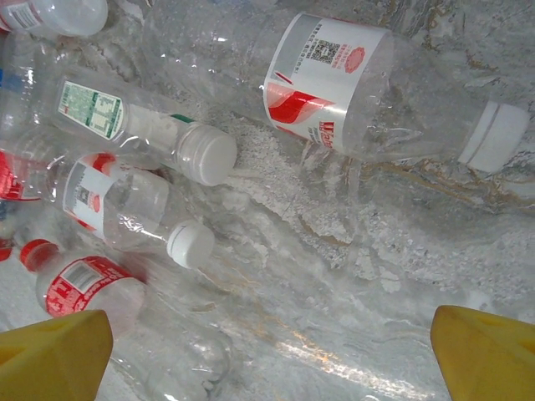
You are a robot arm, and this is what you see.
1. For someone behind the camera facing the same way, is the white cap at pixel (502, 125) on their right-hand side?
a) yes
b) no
a
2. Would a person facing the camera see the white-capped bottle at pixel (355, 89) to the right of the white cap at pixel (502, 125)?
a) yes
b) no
a
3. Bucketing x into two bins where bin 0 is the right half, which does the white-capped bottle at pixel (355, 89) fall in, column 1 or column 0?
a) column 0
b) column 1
a
